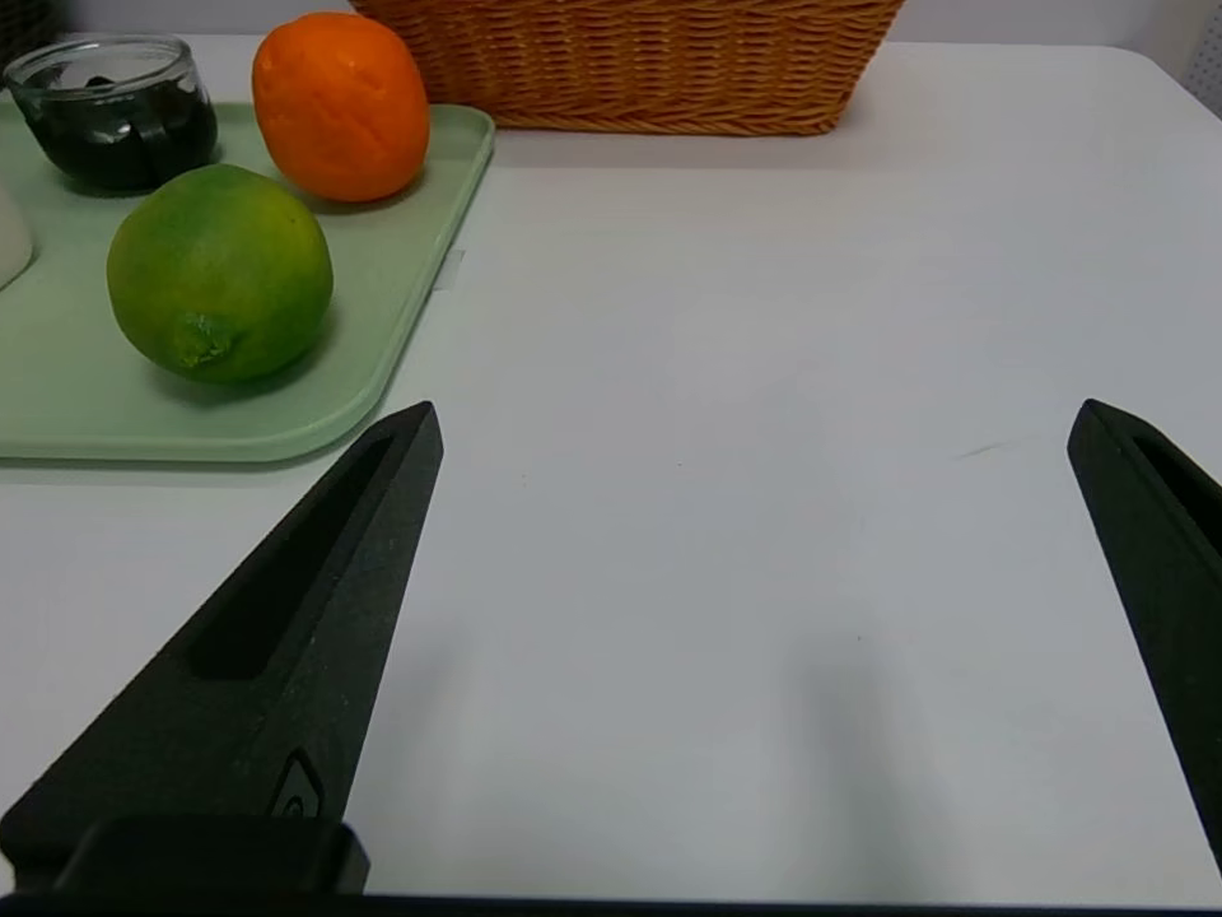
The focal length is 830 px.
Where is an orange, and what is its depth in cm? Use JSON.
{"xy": [344, 112], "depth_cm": 33.4}
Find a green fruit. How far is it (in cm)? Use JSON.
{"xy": [219, 250], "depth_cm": 24.4}
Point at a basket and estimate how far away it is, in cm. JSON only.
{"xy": [745, 68], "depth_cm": 40.8}
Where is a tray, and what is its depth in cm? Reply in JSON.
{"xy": [32, 386], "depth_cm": 27.8}
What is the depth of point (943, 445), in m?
0.267
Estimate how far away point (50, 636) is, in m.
0.208
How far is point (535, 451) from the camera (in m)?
0.262
